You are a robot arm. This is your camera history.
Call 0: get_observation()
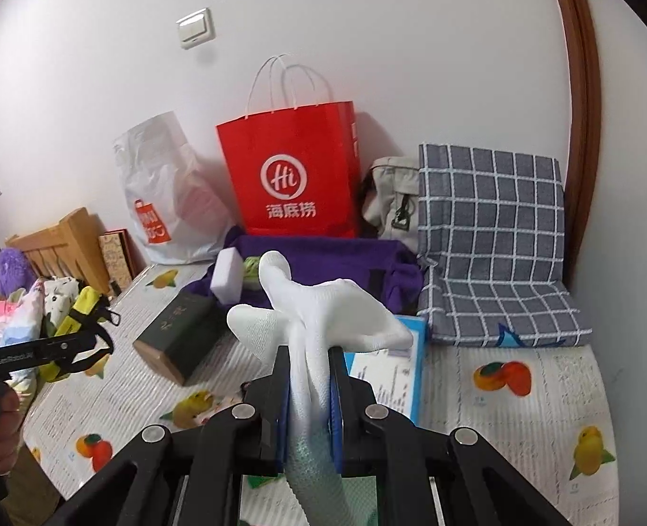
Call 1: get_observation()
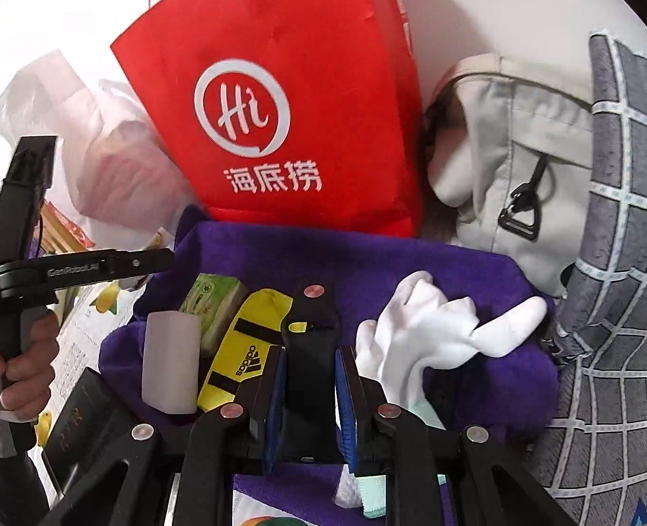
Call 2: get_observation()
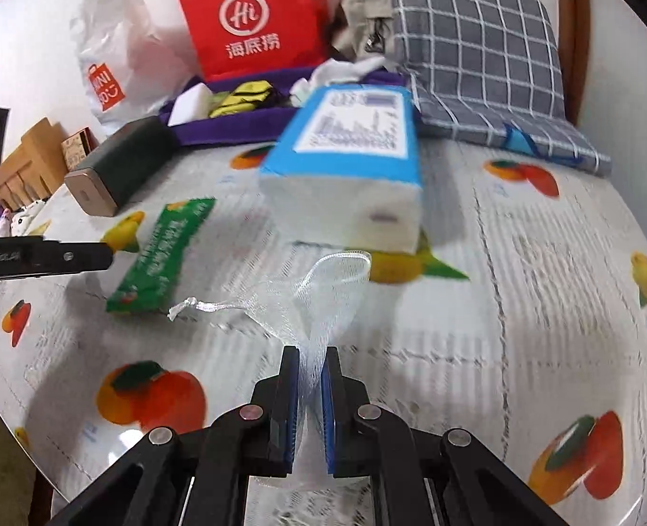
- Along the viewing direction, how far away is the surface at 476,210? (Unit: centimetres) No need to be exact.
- 20cm.
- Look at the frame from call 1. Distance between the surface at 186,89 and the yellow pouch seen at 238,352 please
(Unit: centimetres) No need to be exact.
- 21cm.
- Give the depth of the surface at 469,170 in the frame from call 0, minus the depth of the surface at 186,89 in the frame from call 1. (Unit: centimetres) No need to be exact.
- 20cm.
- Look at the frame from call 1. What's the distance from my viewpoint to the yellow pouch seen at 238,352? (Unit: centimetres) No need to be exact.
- 21cm.
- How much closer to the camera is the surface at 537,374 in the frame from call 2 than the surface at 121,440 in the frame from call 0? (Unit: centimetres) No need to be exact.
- 15cm.
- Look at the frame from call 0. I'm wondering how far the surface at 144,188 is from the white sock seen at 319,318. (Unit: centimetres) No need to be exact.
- 52cm.
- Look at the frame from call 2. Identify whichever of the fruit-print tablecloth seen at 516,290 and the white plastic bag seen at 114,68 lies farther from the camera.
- The white plastic bag.
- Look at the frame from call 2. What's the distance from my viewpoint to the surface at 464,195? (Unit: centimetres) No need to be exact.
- 21cm.
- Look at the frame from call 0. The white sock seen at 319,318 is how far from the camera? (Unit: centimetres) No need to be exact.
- 11cm.
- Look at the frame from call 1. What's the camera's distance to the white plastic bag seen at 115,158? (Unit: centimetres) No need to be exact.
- 25cm.
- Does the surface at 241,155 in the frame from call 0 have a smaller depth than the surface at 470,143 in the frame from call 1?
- Nope.
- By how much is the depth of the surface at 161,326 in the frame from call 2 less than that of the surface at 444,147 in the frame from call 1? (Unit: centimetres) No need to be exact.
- 5cm.
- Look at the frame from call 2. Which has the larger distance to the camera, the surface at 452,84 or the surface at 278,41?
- The surface at 278,41.
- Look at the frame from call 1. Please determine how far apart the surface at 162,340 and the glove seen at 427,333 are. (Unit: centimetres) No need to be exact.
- 19cm.
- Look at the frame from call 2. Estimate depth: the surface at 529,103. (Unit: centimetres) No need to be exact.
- 30cm.
